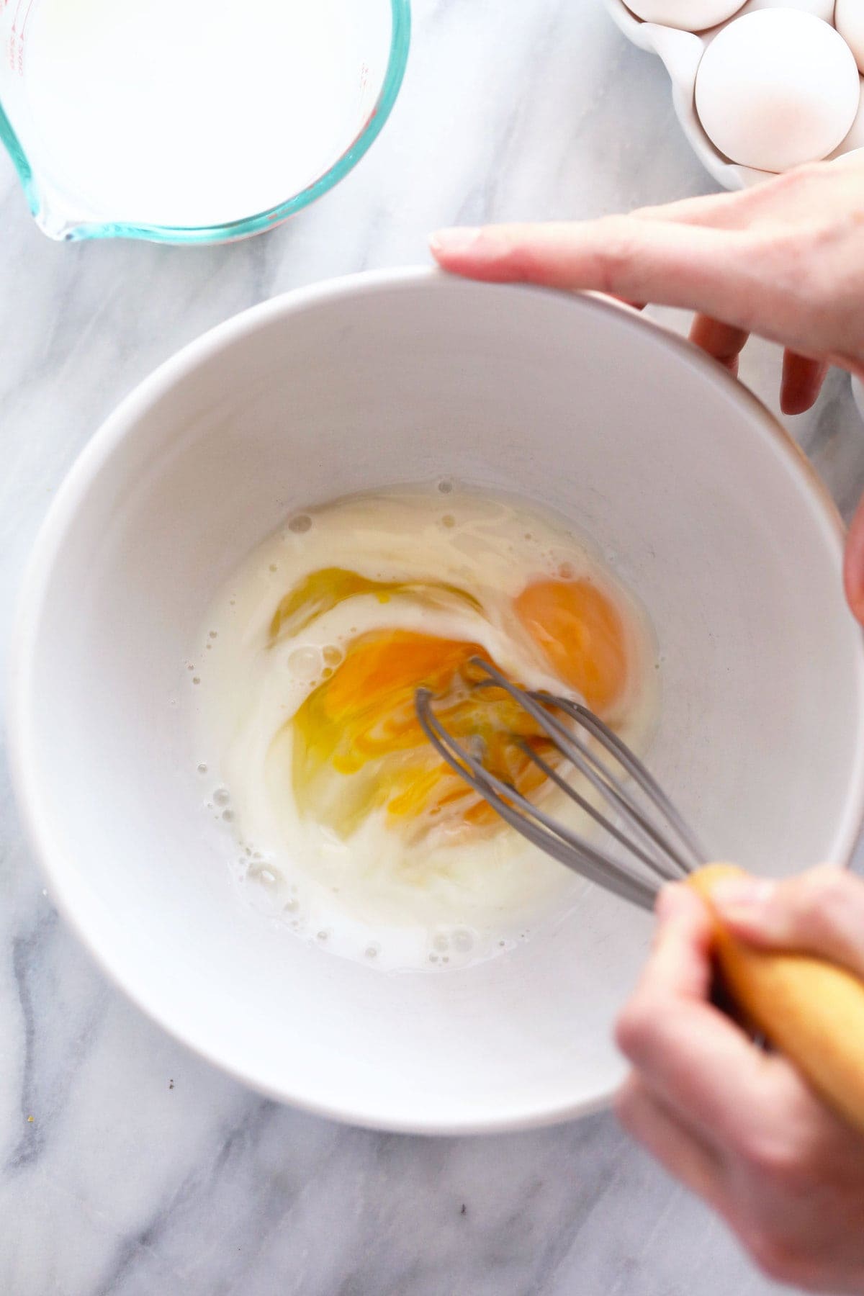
the metal whisk near <609, 782> distance from lens (cm): 40.9
